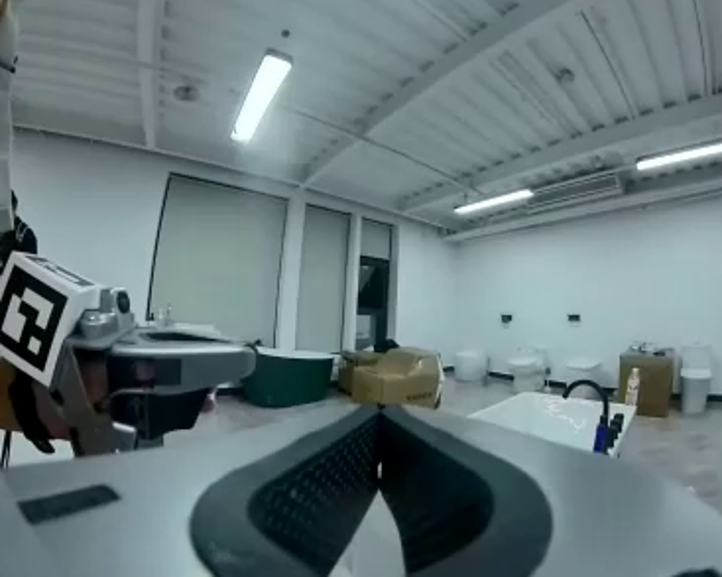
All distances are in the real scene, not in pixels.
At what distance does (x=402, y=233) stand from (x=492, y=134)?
98.99 inches

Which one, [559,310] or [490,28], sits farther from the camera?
[559,310]

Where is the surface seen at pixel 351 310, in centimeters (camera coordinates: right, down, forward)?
(-15.2, 33.1, 452.1)

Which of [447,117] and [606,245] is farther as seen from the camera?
[606,245]

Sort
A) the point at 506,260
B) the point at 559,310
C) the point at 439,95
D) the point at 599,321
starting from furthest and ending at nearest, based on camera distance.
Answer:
1. the point at 506,260
2. the point at 559,310
3. the point at 599,321
4. the point at 439,95

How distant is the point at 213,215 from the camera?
355.8cm

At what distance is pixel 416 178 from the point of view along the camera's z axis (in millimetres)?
3811

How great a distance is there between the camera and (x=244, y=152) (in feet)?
11.072

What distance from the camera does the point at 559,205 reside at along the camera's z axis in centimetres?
354.7

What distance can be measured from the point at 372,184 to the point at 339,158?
112.8 centimetres

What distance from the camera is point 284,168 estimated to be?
373.5cm

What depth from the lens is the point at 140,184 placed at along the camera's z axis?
3.034m

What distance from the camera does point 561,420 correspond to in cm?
156.9

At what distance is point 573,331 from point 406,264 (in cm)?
285.3

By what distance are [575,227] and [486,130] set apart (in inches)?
92.73

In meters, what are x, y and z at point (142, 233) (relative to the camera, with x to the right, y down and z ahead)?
(-2.587, -0.605, 3.070)

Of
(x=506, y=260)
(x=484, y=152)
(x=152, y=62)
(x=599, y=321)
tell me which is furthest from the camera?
(x=506, y=260)

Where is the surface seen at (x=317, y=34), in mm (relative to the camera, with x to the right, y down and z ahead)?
(-326, -1725, 1624)

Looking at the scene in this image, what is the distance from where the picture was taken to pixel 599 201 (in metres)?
3.104

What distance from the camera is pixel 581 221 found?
11.992 feet

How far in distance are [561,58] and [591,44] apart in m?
0.240

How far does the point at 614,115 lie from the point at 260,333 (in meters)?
4.693

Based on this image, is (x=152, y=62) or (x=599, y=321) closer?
(x=152, y=62)
